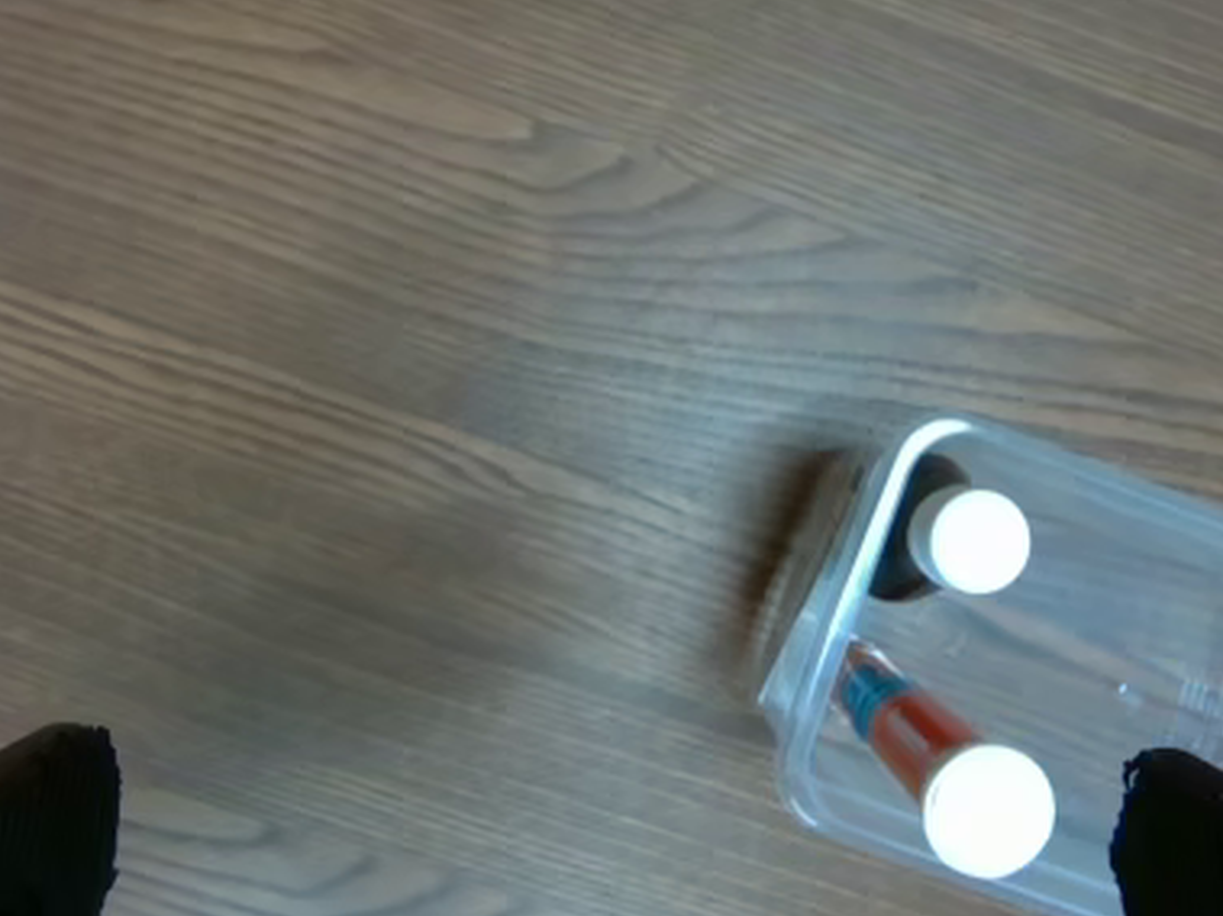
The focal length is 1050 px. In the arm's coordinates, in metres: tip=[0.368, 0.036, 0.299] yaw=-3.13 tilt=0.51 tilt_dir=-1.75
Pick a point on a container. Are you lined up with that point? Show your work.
Container: at (1137, 649)
Going straight down, the gripper lands at: (524, 535)
Error right in the picture: about 0.246 m
Error up in the picture: about -0.046 m
Picture right, in the arm's axes = (cos(yaw), sin(yaw)) = (cos(-3.13), sin(-3.13)) = (-1.000, -0.012)
Picture up, in the arm's axes = (-sin(yaw), cos(yaw)) = (0.012, -1.000)
Move = error right * picture right + error up * picture up = 0.246 * (-1.000, -0.012) + (-0.046) * (0.012, -1.000) = (-0.247, 0.043) m
Goal = tip + move = (0.368, 0.036) + (-0.247, 0.043) = (0.121, 0.079) m
Length of the move = sqrt((-0.247)^2 + 0.043^2) = 0.251 m
Lined up (within 0.02 m)? 0.251 >= 0.02, so no
